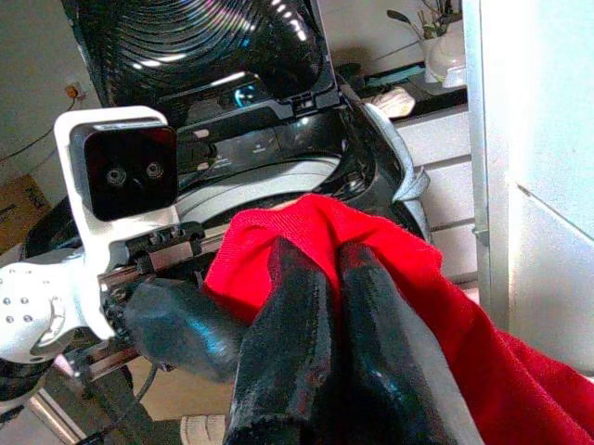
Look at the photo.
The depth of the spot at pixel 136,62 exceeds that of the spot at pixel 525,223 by 35.4 centimeters.
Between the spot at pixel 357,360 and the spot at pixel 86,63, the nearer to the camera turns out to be the spot at pixel 357,360.
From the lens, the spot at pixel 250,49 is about 64.2 centimeters away.
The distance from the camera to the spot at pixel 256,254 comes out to 10.8 centimeters.
